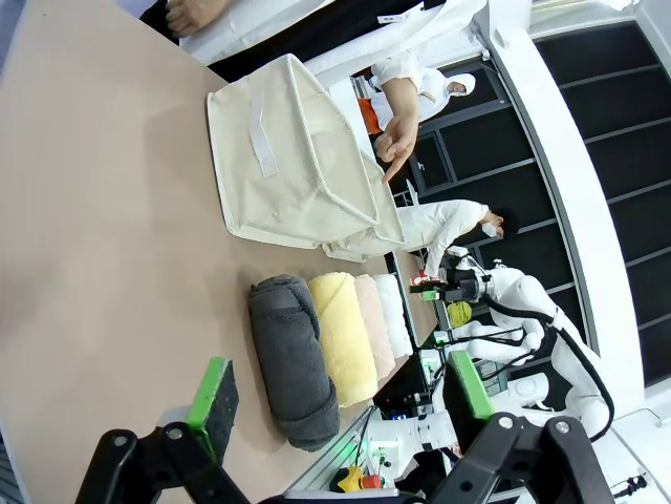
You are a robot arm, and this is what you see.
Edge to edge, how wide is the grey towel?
74 mm
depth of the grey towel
414 mm
